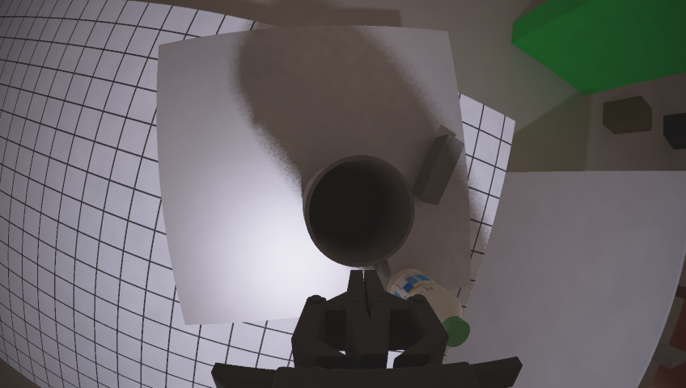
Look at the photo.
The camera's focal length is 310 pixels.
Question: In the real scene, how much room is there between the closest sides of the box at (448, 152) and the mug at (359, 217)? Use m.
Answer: 0.045

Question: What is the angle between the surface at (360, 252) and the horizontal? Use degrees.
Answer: 89

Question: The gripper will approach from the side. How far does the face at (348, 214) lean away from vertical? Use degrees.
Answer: 90

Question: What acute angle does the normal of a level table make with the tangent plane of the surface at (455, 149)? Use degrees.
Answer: 90

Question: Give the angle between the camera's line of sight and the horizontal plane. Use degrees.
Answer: 80

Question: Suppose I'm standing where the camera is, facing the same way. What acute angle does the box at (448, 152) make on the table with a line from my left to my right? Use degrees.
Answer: 63

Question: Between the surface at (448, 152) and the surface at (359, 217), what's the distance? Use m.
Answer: 0.139

